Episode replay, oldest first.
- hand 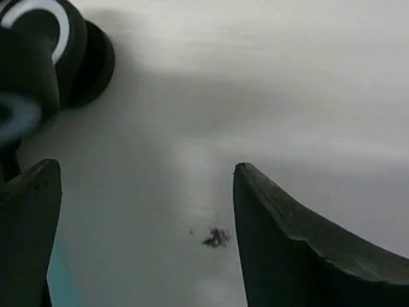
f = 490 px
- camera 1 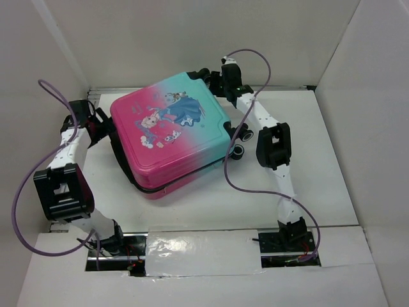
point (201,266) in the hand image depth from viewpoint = 26.0 centimeters
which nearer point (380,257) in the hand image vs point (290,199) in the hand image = Point (380,257) in the hand image
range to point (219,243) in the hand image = 26.0 centimeters
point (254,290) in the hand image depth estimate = 11.9 centimeters
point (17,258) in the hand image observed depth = 10.8 centimeters
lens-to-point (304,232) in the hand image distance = 9.3 centimeters
